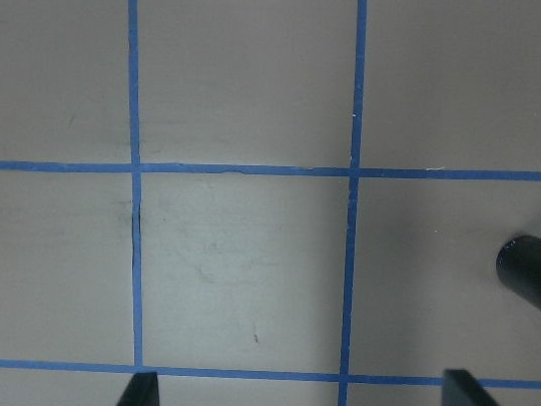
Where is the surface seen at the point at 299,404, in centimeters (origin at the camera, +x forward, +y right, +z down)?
(54.1, 3.4, 23.7)

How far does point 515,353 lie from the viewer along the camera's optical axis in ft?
1.74

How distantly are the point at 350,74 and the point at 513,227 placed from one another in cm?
24.5

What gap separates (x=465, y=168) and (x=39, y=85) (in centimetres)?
47.2

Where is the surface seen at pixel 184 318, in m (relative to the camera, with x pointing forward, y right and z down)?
(0.532, -0.099, 0.133)

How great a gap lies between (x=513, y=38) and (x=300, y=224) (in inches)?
11.60

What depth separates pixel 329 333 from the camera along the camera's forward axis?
0.53 meters

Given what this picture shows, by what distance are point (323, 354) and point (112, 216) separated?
288 millimetres

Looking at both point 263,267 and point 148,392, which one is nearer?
point 148,392

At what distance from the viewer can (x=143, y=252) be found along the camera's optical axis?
52.4 cm

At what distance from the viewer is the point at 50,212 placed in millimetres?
521

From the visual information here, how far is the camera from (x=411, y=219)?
0.51 meters

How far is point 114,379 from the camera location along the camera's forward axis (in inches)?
21.37

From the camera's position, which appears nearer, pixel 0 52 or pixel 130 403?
pixel 130 403

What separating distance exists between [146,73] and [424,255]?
36.3 cm

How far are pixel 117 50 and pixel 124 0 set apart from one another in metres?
0.05

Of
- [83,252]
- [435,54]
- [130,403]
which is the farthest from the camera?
[83,252]

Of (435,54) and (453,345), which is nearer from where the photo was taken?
(435,54)

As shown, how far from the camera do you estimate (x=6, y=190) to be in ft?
1.70

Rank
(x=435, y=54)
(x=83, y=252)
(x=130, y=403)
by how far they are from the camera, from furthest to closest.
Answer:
(x=83, y=252) → (x=435, y=54) → (x=130, y=403)

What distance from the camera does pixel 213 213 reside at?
1.696 feet

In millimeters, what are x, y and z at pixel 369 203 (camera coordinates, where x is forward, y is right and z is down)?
(512, 108, 0)

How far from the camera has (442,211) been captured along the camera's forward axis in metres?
0.51
